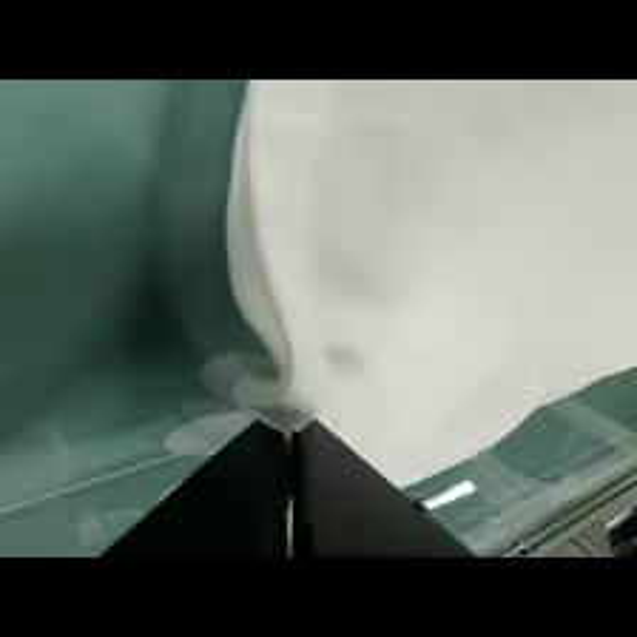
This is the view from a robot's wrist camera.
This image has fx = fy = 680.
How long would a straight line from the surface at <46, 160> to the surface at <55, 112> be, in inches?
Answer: Around 0.3 inches.
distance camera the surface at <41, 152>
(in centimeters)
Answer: Around 10.3 centimeters.
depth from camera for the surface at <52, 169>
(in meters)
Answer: Around 0.105 meters.
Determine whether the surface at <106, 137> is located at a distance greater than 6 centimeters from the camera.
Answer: Yes.
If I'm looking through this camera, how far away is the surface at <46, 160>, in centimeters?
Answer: Around 10.4 centimeters.
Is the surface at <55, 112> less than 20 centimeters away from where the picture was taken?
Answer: Yes.
